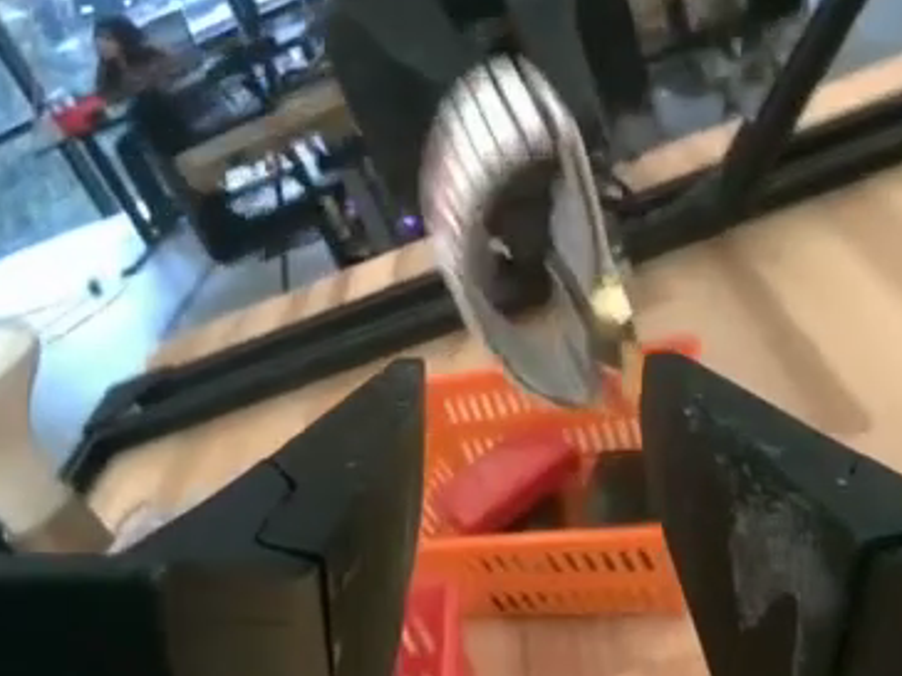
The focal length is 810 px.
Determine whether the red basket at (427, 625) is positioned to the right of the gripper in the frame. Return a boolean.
False
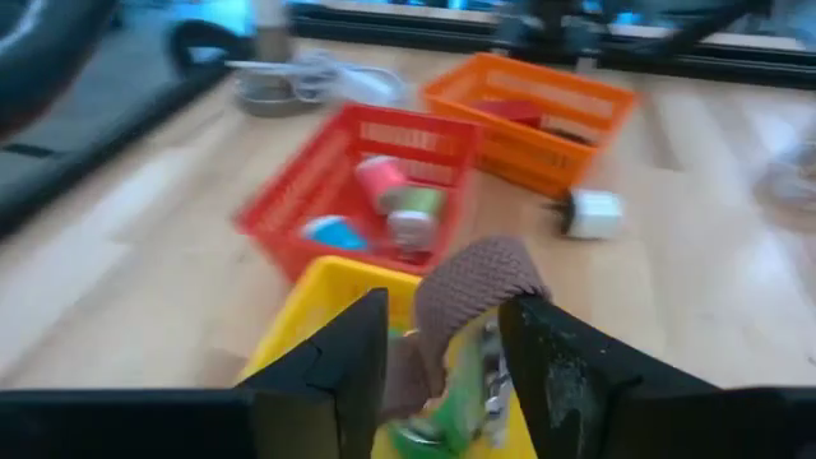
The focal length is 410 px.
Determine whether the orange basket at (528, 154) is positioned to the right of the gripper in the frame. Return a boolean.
True
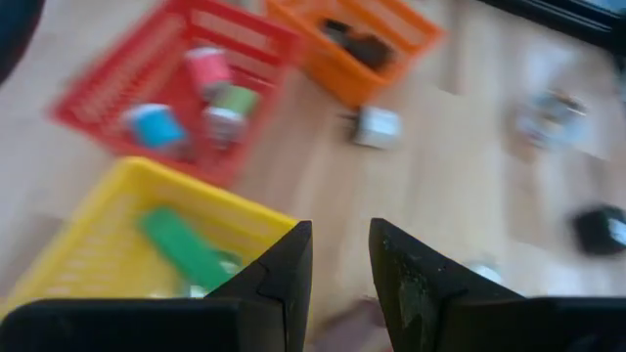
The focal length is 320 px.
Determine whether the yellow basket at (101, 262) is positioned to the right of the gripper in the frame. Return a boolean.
False
